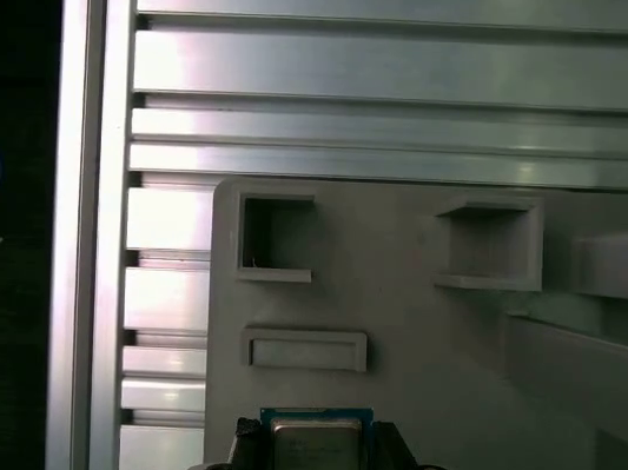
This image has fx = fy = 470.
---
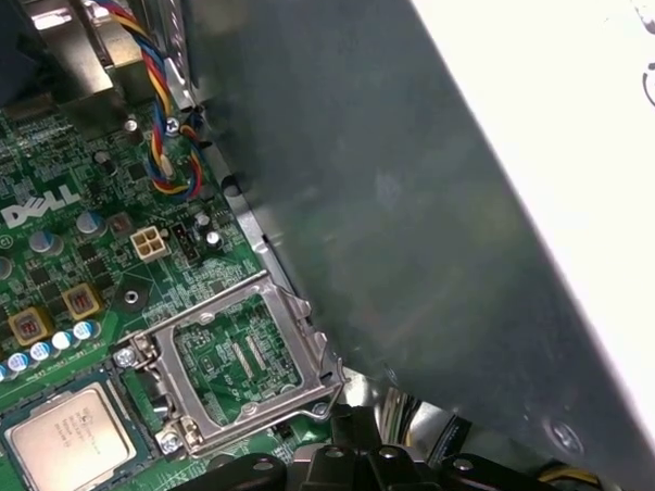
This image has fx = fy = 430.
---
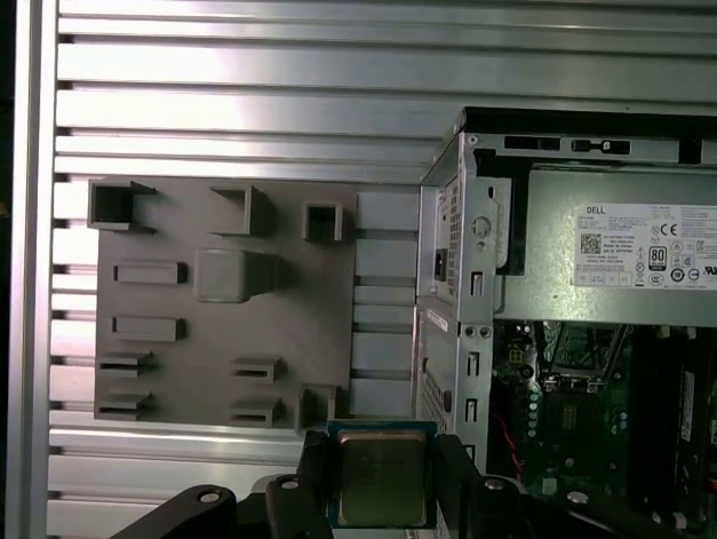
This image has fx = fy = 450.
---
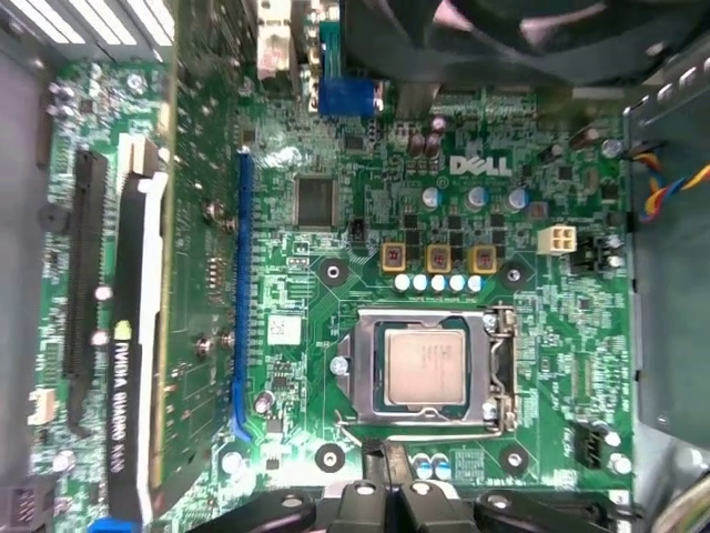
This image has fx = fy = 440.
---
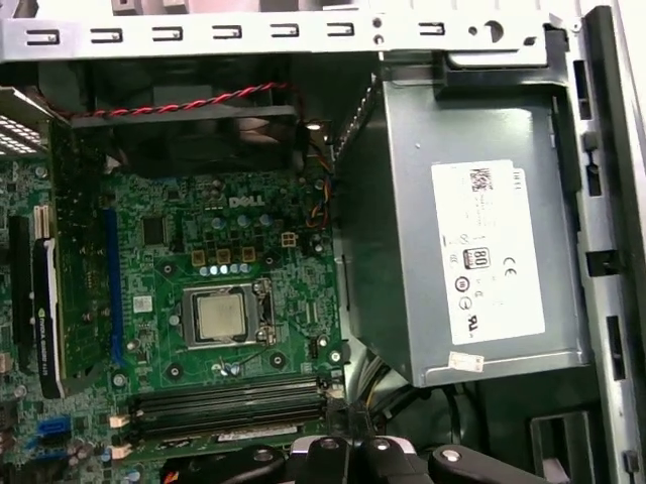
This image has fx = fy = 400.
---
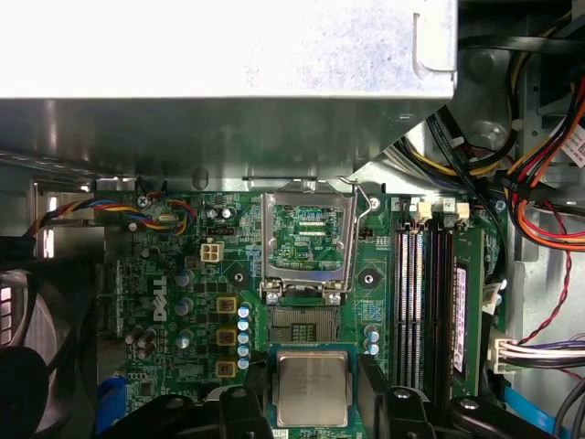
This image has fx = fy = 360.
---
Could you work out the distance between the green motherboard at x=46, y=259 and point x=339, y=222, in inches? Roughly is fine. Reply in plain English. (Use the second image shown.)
distance from the green motherboard at x=46, y=259 to point x=339, y=222 is roughly 5 inches

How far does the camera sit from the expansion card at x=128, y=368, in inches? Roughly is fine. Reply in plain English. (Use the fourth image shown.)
Seen from the camera, the expansion card at x=128, y=368 lies at a depth of 4 inches.

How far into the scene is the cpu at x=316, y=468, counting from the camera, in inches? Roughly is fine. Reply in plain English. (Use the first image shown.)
Relative to the camera, the cpu at x=316, y=468 sits at a depth of 6 inches.

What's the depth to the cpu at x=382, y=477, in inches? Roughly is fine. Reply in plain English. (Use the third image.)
The distance from the camera to the cpu at x=382, y=477 is 6 inches.

